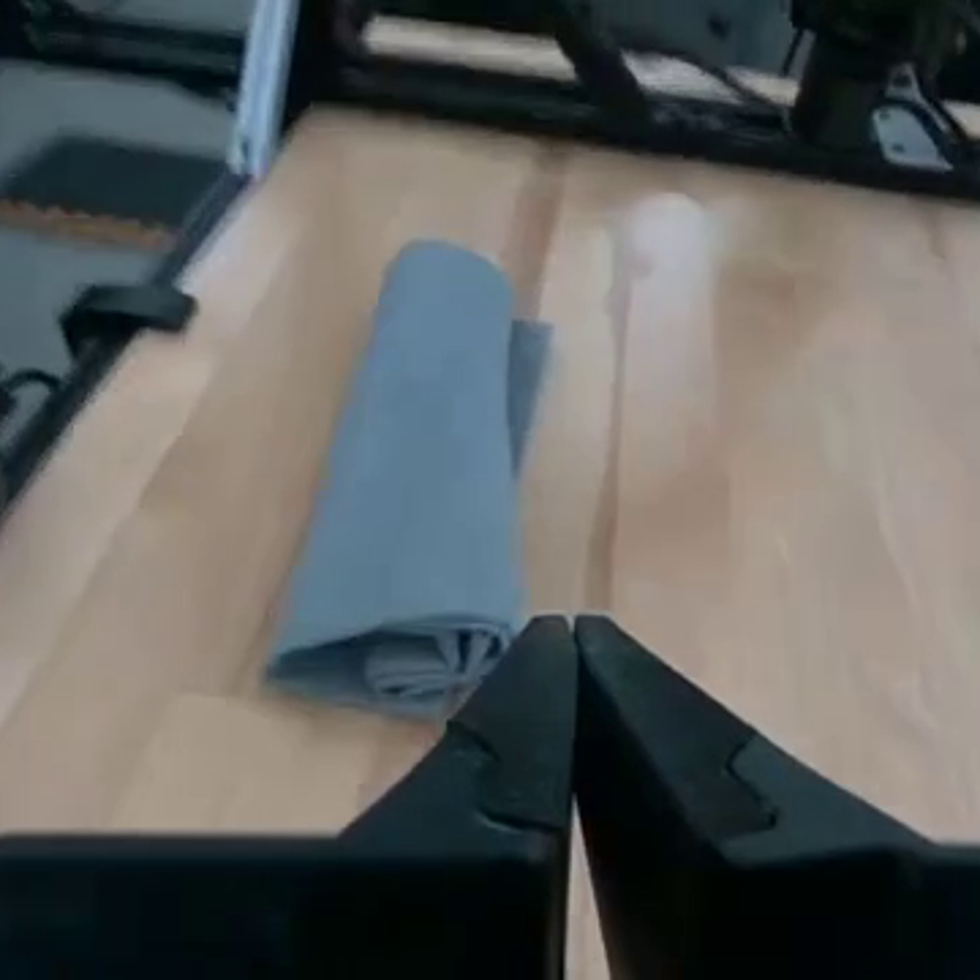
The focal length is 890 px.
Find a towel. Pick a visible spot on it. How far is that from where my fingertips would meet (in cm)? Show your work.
Where the fingertips would meet: at (574, 645), depth ~ 10.9 cm
Towel: at (412, 475), depth ~ 30.8 cm
Ahead = object depth - fingertip depth = 30.8 - 10.9 = 19.9 cm
Right of the fingertips ~ -3.7 cm
Down from the fingertips ~ -2.5 cm
Straight-line distance = sqrt(ahead**2 + right**2 + down**2) = sqrt(19.9**2 + (-3.7)**2 + (-2.5)**2) = 20.4 cm
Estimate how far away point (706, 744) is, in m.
0.072
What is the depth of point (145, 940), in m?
0.036
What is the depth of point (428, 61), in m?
0.628
